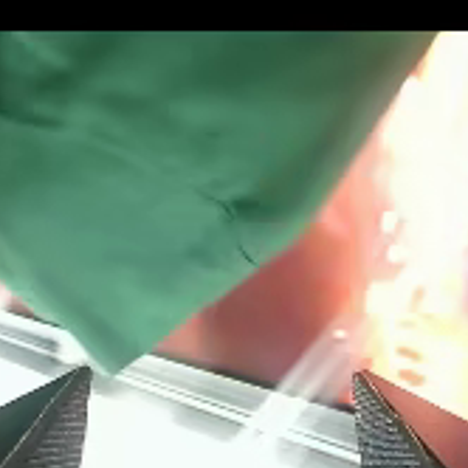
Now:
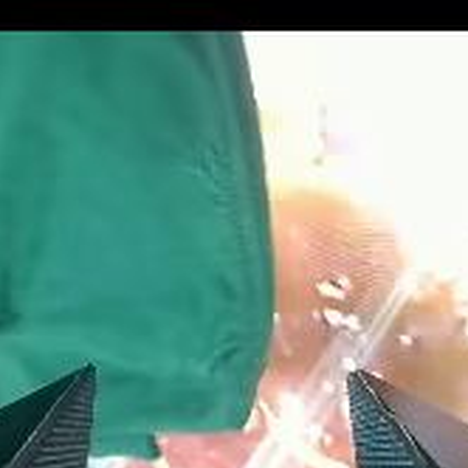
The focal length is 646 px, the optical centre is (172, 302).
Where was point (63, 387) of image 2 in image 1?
on the gripper
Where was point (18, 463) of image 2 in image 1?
on the gripper
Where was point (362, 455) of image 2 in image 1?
on the gripper
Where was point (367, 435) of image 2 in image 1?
on the gripper
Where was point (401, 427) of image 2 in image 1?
on the gripper
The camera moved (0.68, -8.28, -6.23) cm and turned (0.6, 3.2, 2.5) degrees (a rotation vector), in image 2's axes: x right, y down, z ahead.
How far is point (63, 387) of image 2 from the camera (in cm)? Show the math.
In image 1: it moves with the camera, so can't triangulate
Depth by eye ≈ 14.8 cm
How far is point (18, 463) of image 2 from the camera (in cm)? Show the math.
In image 1: it moves with the camera, so can't triangulate
Depth by eye ≈ 11.7 cm
